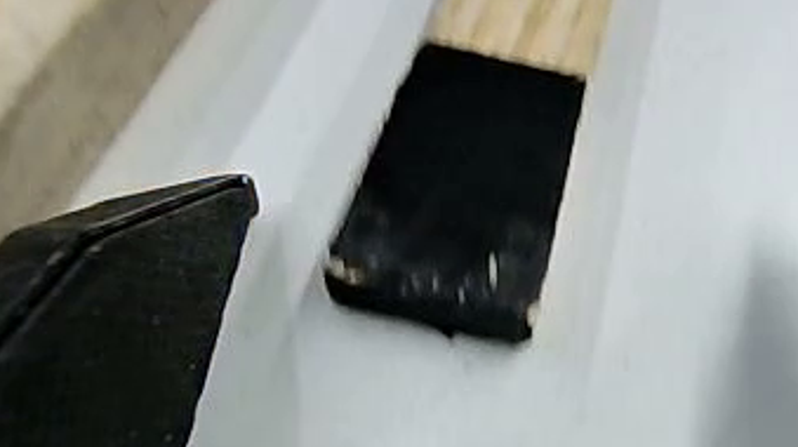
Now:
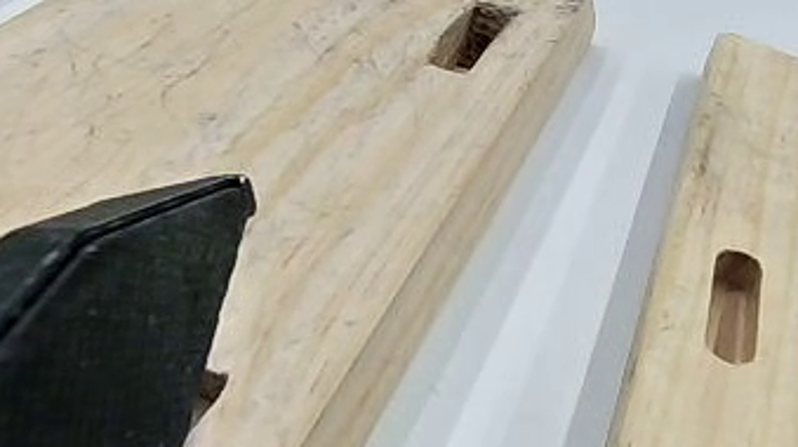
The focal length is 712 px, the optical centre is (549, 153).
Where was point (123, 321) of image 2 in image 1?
on the gripper
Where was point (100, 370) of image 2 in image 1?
on the gripper
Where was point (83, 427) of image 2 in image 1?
on the gripper
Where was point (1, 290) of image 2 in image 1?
on the gripper
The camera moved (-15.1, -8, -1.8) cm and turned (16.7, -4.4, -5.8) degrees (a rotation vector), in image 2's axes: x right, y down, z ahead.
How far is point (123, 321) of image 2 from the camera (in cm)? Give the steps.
In image 1: it moves with the camera, so can't triangulate
Depth: about 7.1 cm
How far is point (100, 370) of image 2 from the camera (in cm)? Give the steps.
In image 1: it moves with the camera, so can't triangulate
Depth: about 6.7 cm
